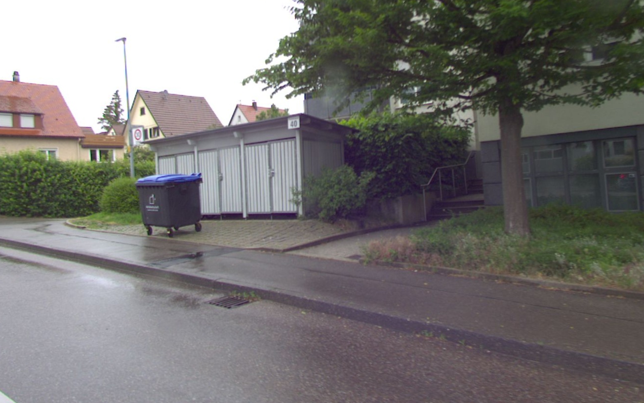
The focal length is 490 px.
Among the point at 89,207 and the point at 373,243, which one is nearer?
the point at 373,243

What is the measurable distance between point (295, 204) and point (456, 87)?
4.92m

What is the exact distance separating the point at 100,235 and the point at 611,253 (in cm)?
1018

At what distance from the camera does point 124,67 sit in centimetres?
1702

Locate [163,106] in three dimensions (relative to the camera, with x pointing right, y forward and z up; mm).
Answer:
(-17352, 52499, 10098)

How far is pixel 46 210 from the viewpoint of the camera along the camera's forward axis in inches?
762

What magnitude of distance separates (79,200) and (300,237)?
47.7 feet

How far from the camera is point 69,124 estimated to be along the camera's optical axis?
41629 mm

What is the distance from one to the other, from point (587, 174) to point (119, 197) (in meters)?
12.6

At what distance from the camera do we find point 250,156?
1176 centimetres

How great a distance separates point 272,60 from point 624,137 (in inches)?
291

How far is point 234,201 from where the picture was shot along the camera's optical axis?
12.1 meters

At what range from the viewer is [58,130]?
4034 cm

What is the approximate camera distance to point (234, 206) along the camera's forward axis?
39.8ft

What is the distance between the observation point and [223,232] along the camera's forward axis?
10601 mm

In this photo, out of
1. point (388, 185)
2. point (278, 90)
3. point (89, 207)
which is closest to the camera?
point (278, 90)

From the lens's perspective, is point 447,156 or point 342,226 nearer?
point 342,226

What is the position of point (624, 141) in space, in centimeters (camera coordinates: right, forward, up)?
(628, 1062, 124)

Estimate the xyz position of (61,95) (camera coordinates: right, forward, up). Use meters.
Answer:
(-24.14, 43.77, 9.47)

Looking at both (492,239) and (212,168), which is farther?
(212,168)

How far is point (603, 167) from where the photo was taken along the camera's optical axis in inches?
426

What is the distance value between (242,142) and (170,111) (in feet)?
144

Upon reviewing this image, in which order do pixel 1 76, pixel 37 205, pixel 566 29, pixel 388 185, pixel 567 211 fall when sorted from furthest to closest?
1. pixel 1 76
2. pixel 37 205
3. pixel 388 185
4. pixel 567 211
5. pixel 566 29
